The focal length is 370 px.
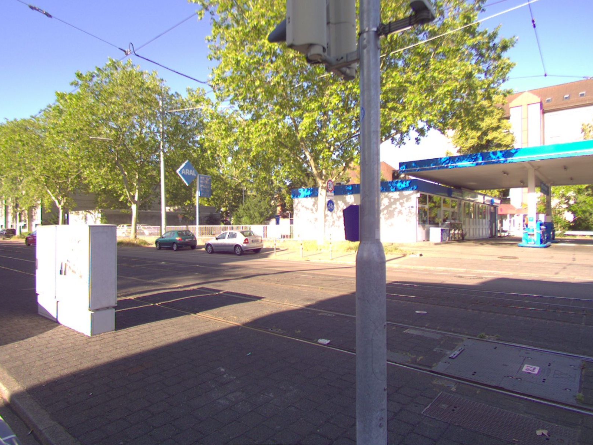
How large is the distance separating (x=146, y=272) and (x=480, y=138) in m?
51.6

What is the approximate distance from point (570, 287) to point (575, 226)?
44.9m

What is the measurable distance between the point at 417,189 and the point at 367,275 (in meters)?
13.9

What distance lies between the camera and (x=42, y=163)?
35150 mm

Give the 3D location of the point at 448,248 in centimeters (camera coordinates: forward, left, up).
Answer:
(2035, -806, -134)

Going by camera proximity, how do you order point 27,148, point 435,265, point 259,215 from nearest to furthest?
point 435,265 < point 259,215 < point 27,148

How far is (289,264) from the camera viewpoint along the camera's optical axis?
15.5 metres

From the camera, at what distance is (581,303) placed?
6702 millimetres

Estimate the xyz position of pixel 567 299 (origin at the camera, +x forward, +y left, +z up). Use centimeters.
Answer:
(715, -496, -137)

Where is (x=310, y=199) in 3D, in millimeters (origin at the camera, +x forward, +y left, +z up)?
(28143, -1027, 1679)

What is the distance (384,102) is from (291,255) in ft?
60.4

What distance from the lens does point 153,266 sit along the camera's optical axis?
43.1 feet

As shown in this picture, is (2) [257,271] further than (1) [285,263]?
No

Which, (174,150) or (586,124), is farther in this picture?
(586,124)

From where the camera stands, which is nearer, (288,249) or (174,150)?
(288,249)

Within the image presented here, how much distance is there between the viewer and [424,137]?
1932cm

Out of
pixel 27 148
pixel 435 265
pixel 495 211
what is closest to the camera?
pixel 435 265

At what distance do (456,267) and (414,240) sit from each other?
894 centimetres

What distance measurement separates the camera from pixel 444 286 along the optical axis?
28.3 feet

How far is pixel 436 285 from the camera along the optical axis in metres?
8.76

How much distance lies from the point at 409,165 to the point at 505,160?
510 cm

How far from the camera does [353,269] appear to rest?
13654 millimetres

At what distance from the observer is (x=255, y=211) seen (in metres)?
31.9
